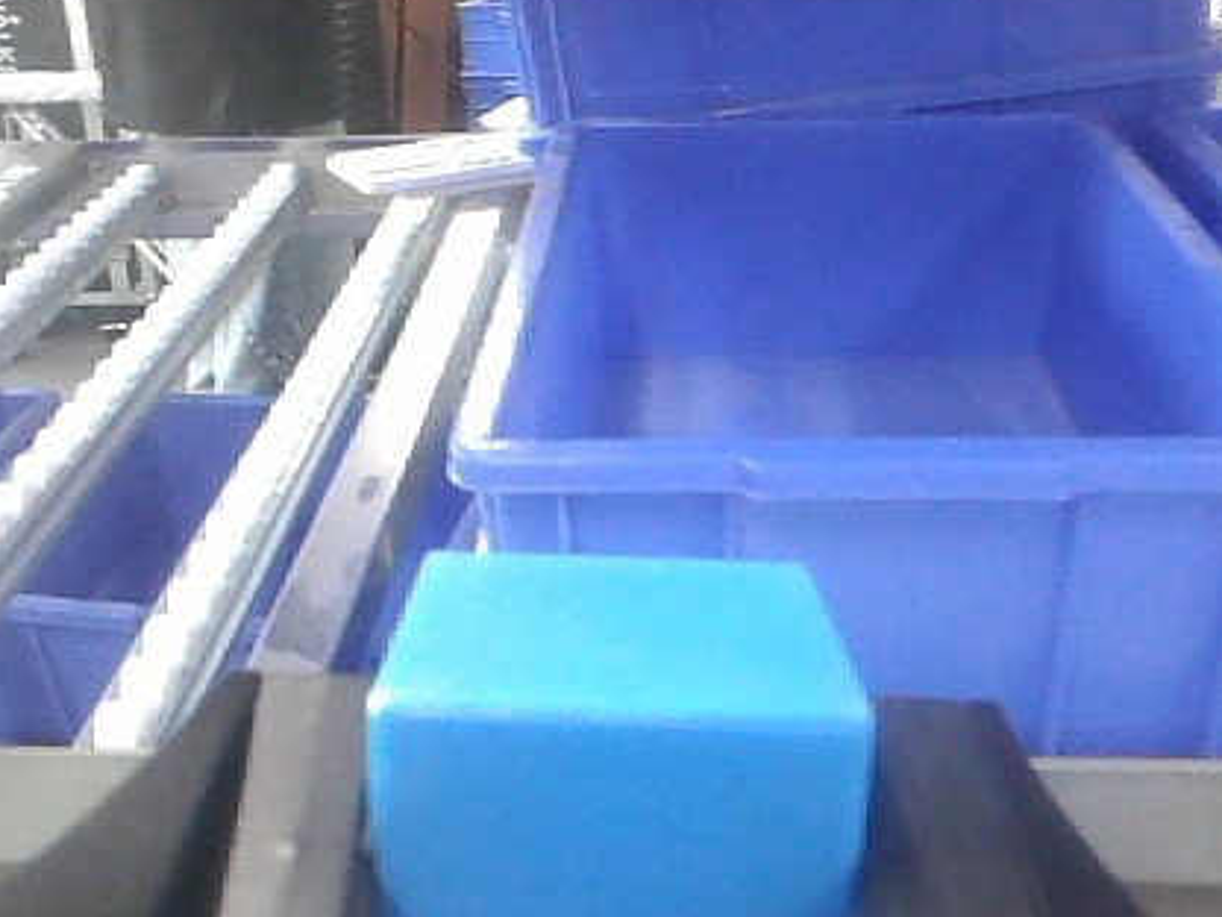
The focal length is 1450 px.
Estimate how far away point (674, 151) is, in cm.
94.2
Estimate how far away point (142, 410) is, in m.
1.049
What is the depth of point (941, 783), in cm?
9.9
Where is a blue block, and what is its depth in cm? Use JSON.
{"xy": [621, 721], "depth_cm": 9.2}
